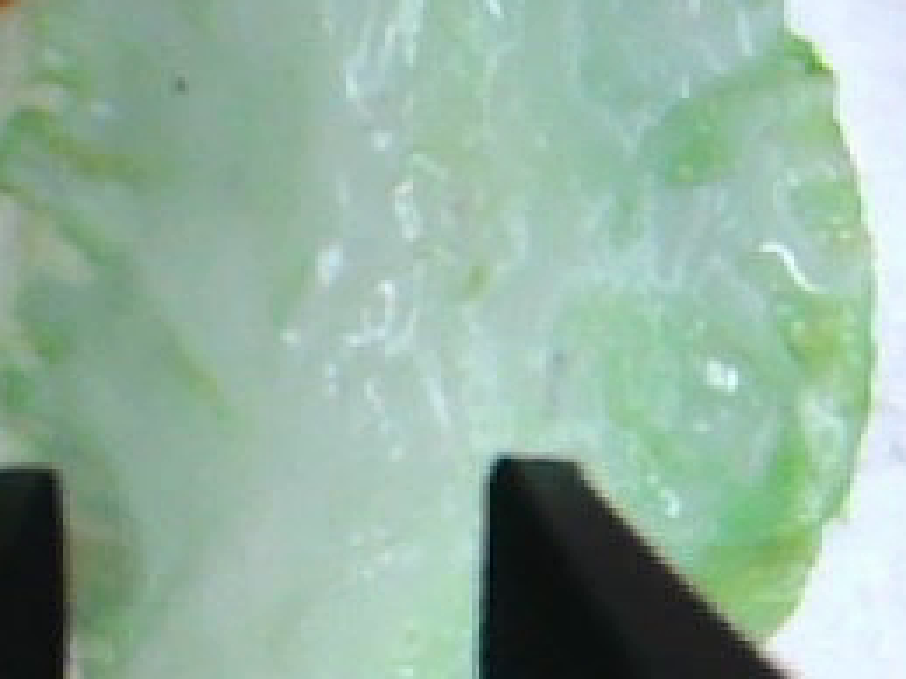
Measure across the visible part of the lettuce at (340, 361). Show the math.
Physical size ≈ 9.3 cm
Opposite edges: (0, 410), (869, 285)
Size in pixels = √((869 - 0)² + (410 - 285)²) = 878 px
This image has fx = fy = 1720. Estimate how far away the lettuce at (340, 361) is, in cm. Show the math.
Depth = focal length × physical size / size in pixels = 1720 × 9.3 / 878 = 18.2 cm
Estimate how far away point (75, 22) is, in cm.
16.3
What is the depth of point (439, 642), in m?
0.169
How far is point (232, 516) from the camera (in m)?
0.162
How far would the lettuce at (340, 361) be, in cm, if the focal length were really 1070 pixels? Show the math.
Depth = focal length × physical size / size in pixels = 1070 × 9.3 / 878 = 11.3 cm
